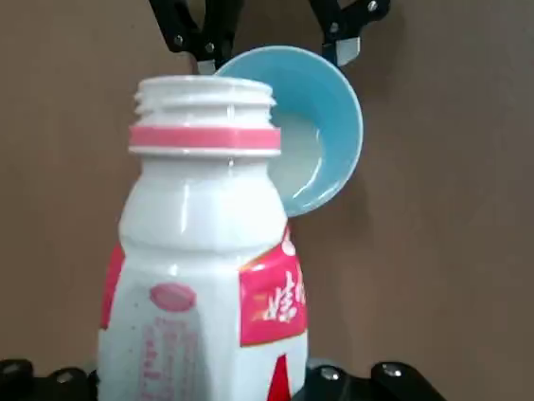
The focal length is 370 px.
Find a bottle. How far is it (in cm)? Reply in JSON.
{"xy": [202, 345], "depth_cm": 8.2}
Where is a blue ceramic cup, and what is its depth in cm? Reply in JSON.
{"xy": [317, 110], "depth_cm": 18.7}
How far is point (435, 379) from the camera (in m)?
0.231
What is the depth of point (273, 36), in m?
0.242
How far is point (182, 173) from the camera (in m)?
0.086
